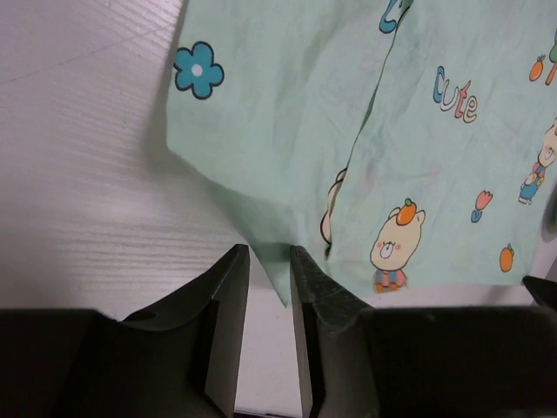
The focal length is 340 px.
The cloth at (381, 141) is positioned to the gripper's right.
Moving straight along its axis, the tool tip reaches the level of the cloth at (381, 141) after 11.2 centimeters.
